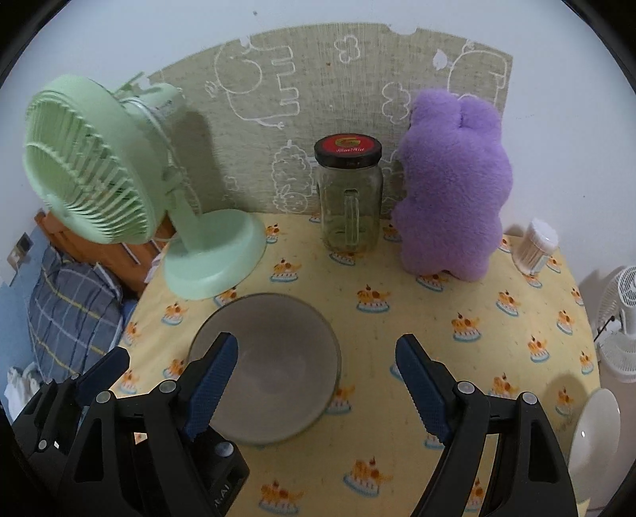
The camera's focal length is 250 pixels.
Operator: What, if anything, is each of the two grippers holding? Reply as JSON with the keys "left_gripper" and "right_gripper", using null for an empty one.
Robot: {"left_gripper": null, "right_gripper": null}
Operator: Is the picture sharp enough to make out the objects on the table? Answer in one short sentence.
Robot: Yes, the objects on the table are reasonably clear and evenly lit.
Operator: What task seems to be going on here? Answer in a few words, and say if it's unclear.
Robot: Unclear, perhaps tabletop pick-and-place
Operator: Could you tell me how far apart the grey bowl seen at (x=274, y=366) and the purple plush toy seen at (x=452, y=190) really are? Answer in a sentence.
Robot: distance from the grey bowl seen at (x=274, y=366) to the purple plush toy seen at (x=452, y=190) is roughly 23.5 cm
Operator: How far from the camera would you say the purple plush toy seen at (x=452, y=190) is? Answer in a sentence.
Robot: In camera coordinates, the purple plush toy seen at (x=452, y=190) has a depth of 20.5 cm.
